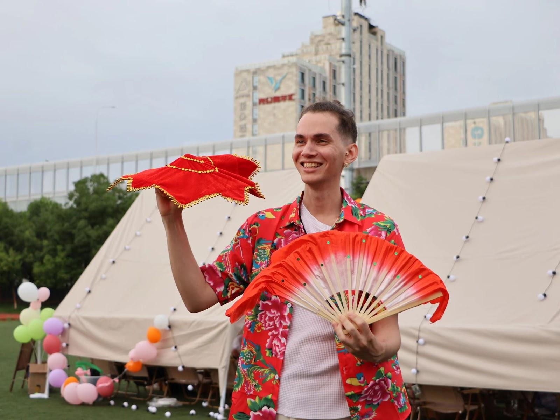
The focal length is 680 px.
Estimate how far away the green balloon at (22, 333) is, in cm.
998.4
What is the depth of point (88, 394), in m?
9.141
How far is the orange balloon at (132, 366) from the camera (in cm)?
858.6
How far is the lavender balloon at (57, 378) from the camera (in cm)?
953.9
